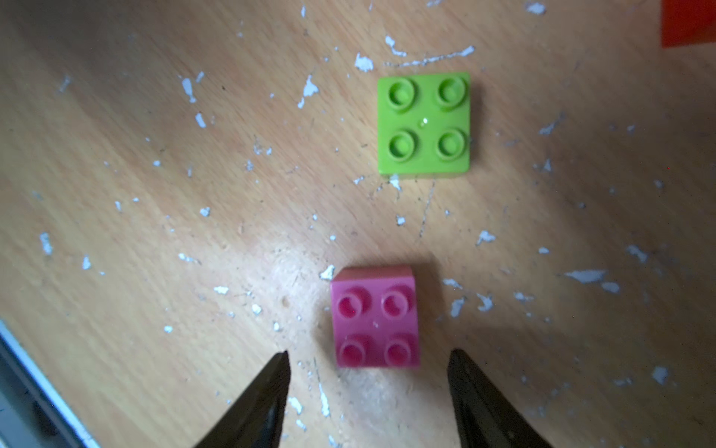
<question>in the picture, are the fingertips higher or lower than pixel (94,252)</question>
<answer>Lower.</answer>
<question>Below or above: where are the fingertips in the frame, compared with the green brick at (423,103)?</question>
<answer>Below.</answer>
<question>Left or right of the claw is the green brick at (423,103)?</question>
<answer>Right.</answer>
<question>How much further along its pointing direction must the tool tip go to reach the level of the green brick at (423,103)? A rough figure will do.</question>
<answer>3 centimetres.</answer>
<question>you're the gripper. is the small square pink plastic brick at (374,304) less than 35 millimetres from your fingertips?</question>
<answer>Yes.</answer>
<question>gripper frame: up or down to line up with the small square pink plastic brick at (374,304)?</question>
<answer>Up.</answer>
